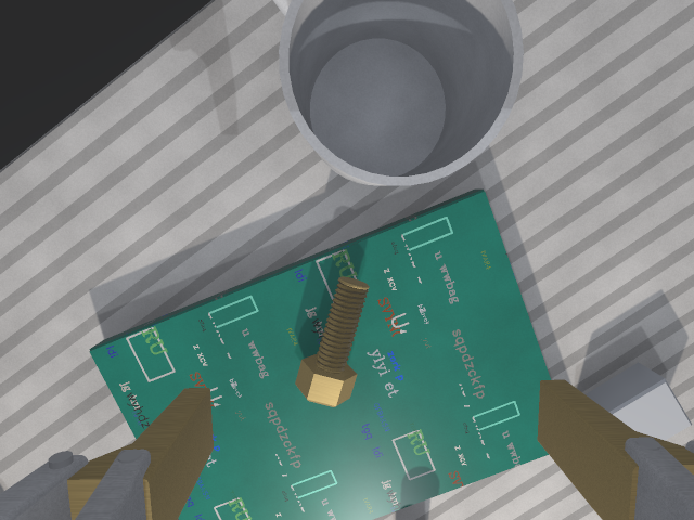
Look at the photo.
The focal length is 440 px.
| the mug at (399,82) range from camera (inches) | 8.8 |
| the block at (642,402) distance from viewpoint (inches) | 9.1 |
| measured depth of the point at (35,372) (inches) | 9.9 |
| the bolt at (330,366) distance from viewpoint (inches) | 8.4 |
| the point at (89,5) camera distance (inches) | 25.2 |
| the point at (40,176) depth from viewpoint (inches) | 9.1 |
